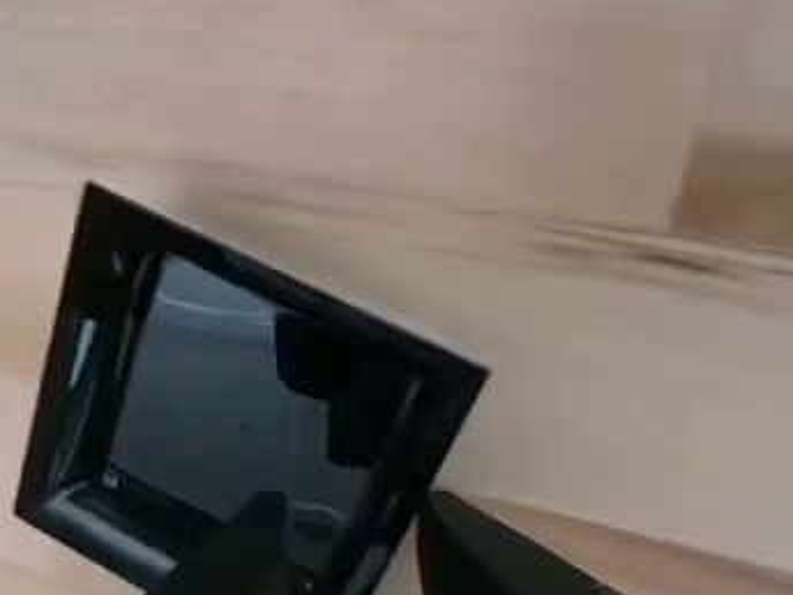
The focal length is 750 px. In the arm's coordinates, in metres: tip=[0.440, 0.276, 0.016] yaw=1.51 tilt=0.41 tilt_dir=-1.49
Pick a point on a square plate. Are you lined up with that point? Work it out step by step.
Square plate: pixel (243, 455)
Spot straight below the gripper: (363, 515)
Error right in the picture ≈ -0.020 m
Error up in the picture ≈ 0.005 m
Picture right, in the arm's axes = (cos(yaw), sin(yaw)) = (cos(1.51), sin(1.51)) = (0.061, 0.998)
Picture up, in the arm's axes = (-sin(yaw), cos(yaw)) = (-0.998, 0.061)
Move = error right * picture right + error up * picture up = -0.020 * (0.061, 0.998) + 0.005 * (-0.998, 0.061) = (-0.006, -0.020) m
Goal = tip + move = (0.440, 0.276) + (-0.006, -0.020) = (0.434, 0.256) m
Length of the move = sqrt((-0.006)^2 + (-0.020)^2) = 0.021 m
Lined up (within 0.02 m)? 0.021 >= 0.02, so no
